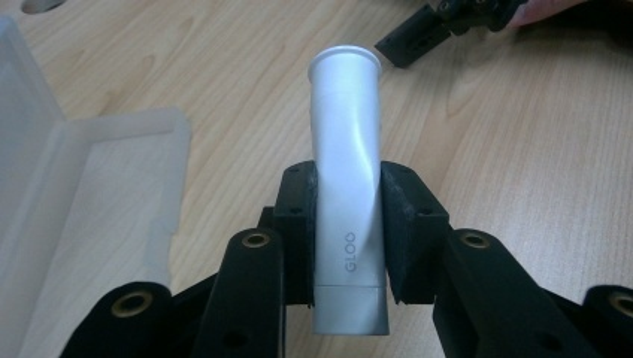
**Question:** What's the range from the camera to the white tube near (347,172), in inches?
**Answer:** 3.5 in

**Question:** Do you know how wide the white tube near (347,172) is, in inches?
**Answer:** 0.7 in

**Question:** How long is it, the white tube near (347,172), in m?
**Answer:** 0.079 m

